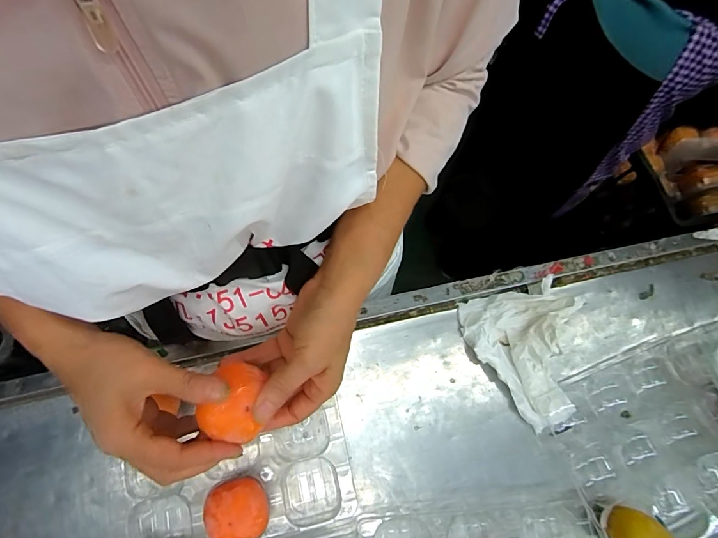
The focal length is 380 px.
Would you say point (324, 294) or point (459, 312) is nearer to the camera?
point (324, 294)

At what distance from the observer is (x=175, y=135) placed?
152 mm

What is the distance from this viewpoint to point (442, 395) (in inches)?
16.22

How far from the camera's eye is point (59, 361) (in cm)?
23.1

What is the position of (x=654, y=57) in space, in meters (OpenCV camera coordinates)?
(0.365, -0.262, 0.498)

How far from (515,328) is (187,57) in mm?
407

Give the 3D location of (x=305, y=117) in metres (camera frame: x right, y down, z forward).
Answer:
(-0.025, -0.068, 0.169)

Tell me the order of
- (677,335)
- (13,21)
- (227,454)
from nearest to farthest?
(13,21) → (227,454) → (677,335)

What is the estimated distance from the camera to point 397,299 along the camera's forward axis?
0.42 m

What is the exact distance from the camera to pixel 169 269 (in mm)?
220

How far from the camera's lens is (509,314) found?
433 millimetres

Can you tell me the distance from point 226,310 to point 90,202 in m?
0.16

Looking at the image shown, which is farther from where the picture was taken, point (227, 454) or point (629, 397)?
point (629, 397)

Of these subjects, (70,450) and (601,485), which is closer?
(70,450)

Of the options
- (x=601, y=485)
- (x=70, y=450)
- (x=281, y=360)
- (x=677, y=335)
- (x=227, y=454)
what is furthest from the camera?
(x=677, y=335)

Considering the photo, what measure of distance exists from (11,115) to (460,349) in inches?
16.30

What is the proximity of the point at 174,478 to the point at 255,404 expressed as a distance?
76 mm

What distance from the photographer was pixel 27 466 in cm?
34.3

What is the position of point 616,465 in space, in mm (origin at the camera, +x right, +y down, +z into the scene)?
(259, 200, 393)

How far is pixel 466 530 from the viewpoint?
366mm

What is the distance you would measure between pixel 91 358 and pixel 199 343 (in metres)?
0.15

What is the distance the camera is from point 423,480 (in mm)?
379

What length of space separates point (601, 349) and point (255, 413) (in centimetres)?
40.0
